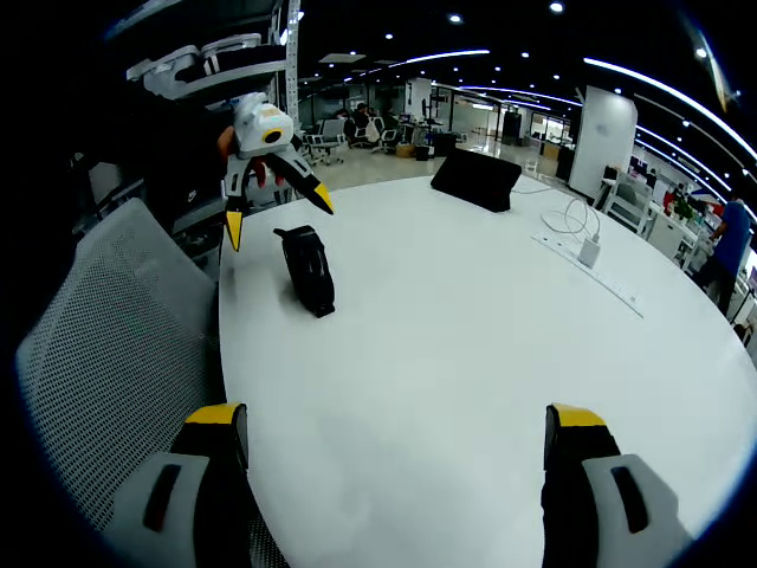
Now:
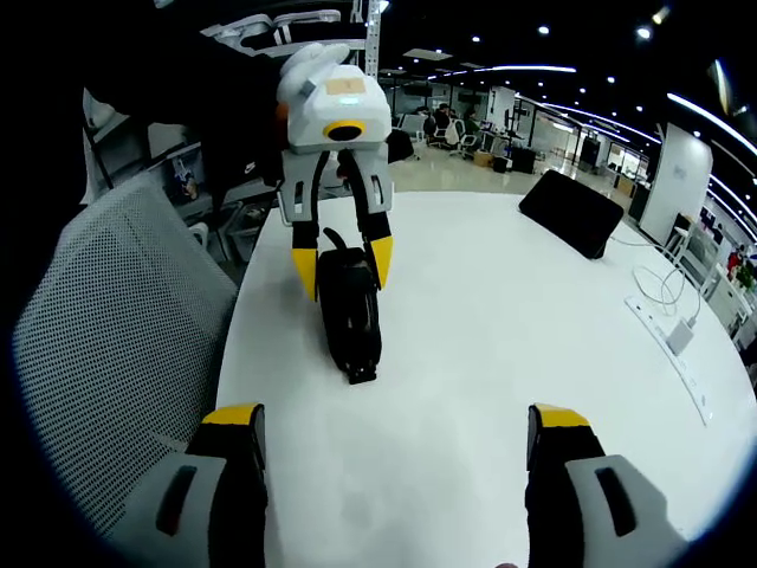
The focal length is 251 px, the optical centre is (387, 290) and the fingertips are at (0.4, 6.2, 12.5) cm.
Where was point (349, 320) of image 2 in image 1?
[310, 265]
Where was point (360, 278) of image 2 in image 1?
[311, 239]
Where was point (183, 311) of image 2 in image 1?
[173, 319]
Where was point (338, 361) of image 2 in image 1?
[305, 303]
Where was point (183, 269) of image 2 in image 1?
[171, 280]
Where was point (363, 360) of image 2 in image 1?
[323, 299]
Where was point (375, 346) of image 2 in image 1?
[330, 287]
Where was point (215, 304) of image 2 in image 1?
[202, 304]
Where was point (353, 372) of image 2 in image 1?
[318, 310]
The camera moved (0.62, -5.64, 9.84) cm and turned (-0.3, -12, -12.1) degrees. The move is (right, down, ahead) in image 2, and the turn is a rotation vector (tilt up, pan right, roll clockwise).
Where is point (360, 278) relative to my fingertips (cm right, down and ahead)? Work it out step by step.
In image 1: (311, 239)
Lens distortion: too large to triangulate
Estimated depth ≈ 17.9 cm
Right of the camera = (x - centre x) · depth / focal length = (360 - 387) · 17.9 / 251 = -1.9 cm
Down from the camera = (y - centre y) · depth / focal length = (278 - 290) · 17.9 / 251 = -0.9 cm
Offset = (right, down, depth) - fingertips = (-1.9, -0.9, 17.9) - (0.4, 6.2, 12.5) = (-2.3, -7.1, 5.4) cm
Between the fingers? no
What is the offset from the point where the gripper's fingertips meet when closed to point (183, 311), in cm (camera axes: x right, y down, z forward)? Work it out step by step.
In image 1: (173, 319)
Lens distortion: too large to triangulate
Estimated depth ≈ 19.9 cm
Right of the camera ≈ -21.4 cm
Down from the camera ≈ 2.2 cm
Offset = (right, down, depth) - fingertips = (-21.4, 2.2, 19.9) - (0.4, 6.2, 12.5) = (-21.8, -4.0, 7.4) cm
Between the fingers? no
